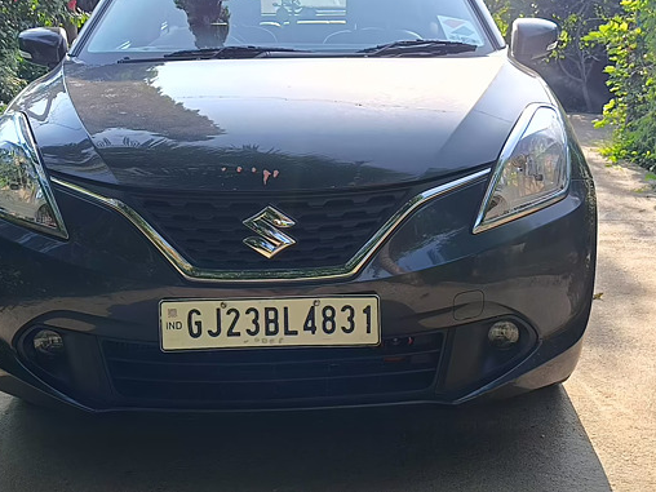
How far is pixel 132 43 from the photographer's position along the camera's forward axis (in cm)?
340

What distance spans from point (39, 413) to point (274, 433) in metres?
0.74

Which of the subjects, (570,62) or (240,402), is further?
(570,62)

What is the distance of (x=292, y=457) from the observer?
2607 millimetres

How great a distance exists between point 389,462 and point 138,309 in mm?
821

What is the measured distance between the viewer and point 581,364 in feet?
10.7

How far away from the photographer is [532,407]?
2906mm

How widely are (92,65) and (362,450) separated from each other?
5.16 ft

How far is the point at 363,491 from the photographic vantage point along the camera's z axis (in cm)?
243

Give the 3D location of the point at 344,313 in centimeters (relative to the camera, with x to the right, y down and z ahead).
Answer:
(4, 15, 220)

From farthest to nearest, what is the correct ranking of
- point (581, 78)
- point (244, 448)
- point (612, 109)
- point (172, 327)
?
point (581, 78) → point (612, 109) → point (244, 448) → point (172, 327)

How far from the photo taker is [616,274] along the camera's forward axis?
13.9 ft

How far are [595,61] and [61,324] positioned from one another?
345 inches

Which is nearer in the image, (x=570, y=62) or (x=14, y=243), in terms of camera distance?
(x=14, y=243)

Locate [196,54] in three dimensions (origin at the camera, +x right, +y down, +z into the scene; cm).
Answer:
(-44, -64, 321)

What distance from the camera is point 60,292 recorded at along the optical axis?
7.38 feet

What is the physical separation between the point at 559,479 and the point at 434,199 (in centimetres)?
83

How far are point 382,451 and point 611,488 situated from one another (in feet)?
1.98

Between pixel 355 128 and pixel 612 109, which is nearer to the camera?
pixel 355 128

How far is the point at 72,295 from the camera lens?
2240mm

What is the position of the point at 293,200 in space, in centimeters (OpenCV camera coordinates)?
(-8, -11, 224)

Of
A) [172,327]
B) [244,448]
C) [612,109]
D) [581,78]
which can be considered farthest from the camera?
[581,78]

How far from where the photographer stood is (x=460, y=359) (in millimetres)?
2292
